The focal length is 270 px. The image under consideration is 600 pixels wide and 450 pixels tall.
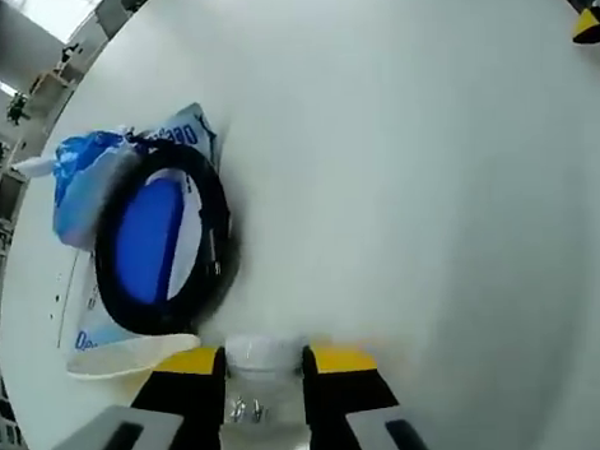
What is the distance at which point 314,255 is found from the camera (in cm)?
14.4

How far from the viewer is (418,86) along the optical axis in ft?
0.494

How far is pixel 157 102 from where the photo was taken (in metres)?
0.258

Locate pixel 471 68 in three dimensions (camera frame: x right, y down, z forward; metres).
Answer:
(0.127, -0.109, 0.139)

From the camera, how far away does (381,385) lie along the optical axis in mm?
74

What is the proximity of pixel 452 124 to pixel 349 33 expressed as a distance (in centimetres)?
12.3

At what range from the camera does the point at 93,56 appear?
1.876 metres

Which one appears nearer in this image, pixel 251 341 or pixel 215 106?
pixel 251 341

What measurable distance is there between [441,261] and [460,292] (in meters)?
0.019

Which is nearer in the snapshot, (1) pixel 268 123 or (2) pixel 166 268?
(2) pixel 166 268

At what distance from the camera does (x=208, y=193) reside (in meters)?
0.157

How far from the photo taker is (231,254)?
0.532 ft

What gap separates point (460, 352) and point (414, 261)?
0.053m

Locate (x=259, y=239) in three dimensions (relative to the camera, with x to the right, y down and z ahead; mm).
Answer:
(-24, 8, 159)

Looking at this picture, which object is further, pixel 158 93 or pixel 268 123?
pixel 158 93

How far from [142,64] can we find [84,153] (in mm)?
272

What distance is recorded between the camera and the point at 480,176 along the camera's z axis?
0.403 feet

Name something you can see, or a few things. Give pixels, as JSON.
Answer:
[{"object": "clear plastic bottle", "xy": [263, 436]}, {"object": "black ring", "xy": [163, 237]}]
